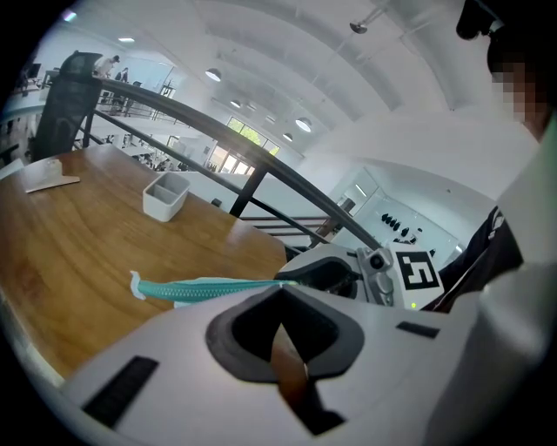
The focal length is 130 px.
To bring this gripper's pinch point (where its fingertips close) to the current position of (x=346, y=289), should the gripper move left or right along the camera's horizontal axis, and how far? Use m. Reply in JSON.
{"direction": "right", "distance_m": 0.079}

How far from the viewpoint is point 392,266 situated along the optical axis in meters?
0.115

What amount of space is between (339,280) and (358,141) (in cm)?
379.1

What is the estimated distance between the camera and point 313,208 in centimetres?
230.6

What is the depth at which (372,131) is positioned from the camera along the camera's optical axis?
231.3 cm

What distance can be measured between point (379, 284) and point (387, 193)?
4.556 m

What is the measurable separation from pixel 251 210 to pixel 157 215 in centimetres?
197.5

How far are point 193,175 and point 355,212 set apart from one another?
4.167 meters

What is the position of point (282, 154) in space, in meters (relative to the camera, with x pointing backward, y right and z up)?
(-5.559, 0.172, 2.980)

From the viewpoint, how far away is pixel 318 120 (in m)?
4.064

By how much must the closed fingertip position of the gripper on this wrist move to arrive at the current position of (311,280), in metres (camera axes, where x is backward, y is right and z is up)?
(-0.044, 0.033, -0.024)

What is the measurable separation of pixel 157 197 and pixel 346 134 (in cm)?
464.3

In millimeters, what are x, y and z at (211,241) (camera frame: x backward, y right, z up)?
(-351, -195, -62)

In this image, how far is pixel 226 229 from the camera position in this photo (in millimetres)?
435

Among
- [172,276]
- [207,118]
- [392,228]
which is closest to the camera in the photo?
[172,276]

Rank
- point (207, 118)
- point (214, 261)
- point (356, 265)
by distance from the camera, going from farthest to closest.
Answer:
point (207, 118) → point (214, 261) → point (356, 265)

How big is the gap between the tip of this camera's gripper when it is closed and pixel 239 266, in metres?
0.274

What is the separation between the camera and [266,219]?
2.302m

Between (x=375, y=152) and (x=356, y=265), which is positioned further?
(x=375, y=152)

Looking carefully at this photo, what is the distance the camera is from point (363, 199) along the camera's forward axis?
3574mm

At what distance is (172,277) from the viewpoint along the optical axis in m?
0.210

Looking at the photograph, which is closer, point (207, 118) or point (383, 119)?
point (207, 118)

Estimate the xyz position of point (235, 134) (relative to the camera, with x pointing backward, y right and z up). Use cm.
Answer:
(-48.1, -18.3, 36.3)

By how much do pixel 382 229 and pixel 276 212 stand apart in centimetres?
365.2

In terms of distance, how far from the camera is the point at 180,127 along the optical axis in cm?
390.2

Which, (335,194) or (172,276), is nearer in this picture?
(172,276)

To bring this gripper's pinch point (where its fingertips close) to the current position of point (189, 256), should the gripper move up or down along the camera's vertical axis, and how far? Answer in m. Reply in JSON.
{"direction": "down", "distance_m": 0.033}
